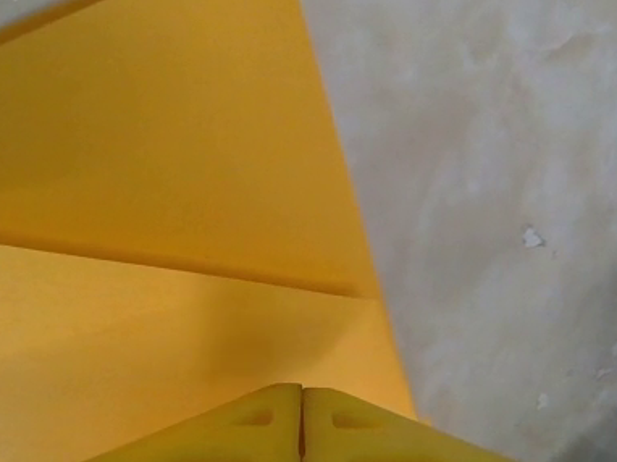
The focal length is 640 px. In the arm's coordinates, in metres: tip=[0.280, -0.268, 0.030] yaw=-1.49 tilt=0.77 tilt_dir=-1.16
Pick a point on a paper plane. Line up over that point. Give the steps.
Paper plane: at (83, 262)
Spot straight below the gripper: (228, 370)
Offset right in the picture ≈ -0.025 m
Offset up in the picture ≈ 0.025 m
Picture right, in the arm's axes = (cos(yaw), sin(yaw)) = (cos(-1.49), sin(-1.49)) = (0.081, -0.997)
Picture up, in the arm's axes = (-sin(yaw), cos(yaw)) = (0.997, 0.081)
Move = offset right × picture right + offset up × picture up = -0.025 × (0.081, -0.997) + 0.025 × (0.997, 0.081) = (0.023, 0.027) m
Goal = tip + move = (0.280, -0.268) + (0.023, 0.027) = (0.303, -0.241) m
Distance to move = √(0.023² + 0.027²) = 0.035 m
Lined up already (within 0.02 m)? 0.035 ≥ 0.02, so no
